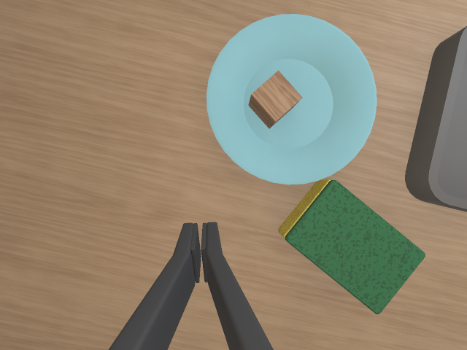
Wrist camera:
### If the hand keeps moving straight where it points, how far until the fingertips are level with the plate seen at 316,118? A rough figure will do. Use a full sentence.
Measured along the approach axis, the fingertips are short of the plate by 13 cm.

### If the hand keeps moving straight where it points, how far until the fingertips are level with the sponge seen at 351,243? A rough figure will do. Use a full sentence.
Measured along the approach axis, the fingertips are short of the sponge seen at 351,243 by 5 cm.

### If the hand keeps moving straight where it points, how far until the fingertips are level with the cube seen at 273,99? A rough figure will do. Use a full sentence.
Measured along the approach axis, the fingertips are short of the cube seen at 273,99 by 11 cm.

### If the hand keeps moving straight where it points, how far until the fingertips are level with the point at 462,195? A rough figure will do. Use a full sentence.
Measured along the approach axis, the fingertips are short of the point at 462,195 by 8 cm.

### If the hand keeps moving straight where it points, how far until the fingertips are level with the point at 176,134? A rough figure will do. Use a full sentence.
Measured along the approach axis, the fingertips are short of the point at 176,134 by 13 cm.

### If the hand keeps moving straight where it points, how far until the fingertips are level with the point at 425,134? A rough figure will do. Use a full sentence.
Measured along the approach axis, the fingertips are short of the point at 425,134 by 11 cm.

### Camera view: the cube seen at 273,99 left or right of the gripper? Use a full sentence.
Aligning the TCP with the cube seen at 273,99 requires a shift to the right.

